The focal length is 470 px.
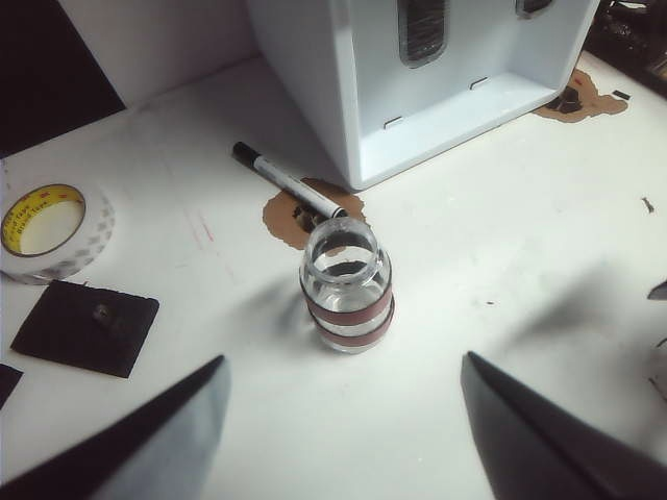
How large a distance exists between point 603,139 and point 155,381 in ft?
1.539

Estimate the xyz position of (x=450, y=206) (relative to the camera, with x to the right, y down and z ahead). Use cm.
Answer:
(10.2, -4.2, 44.3)

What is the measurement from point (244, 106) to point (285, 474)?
383 millimetres

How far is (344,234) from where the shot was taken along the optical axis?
0.293 m

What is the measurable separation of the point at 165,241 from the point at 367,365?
9.10 inches

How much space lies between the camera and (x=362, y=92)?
418 millimetres

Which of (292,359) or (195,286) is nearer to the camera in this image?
(292,359)

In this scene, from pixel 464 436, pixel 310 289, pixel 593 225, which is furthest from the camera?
pixel 593 225

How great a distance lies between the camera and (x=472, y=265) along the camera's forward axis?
0.412 metres

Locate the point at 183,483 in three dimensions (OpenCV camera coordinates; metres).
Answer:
(-0.027, 0.040, 0.082)

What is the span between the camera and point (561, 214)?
0.428 metres

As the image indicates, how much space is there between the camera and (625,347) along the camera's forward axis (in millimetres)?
365

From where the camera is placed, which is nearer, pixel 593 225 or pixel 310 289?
pixel 310 289

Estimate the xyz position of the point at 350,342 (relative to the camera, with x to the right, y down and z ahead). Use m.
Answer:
(0.006, 0.067, 0.347)

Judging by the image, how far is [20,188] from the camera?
48.9 centimetres

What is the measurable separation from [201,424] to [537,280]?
1.195 ft

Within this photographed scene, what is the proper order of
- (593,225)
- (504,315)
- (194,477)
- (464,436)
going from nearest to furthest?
(194,477) → (464,436) → (504,315) → (593,225)

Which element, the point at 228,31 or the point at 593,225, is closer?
the point at 593,225

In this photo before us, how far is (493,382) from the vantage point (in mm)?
90

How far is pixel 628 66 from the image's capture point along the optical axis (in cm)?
50.0

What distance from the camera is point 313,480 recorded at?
1.130 ft

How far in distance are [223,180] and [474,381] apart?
1.414 feet

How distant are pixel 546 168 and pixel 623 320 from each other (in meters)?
0.157
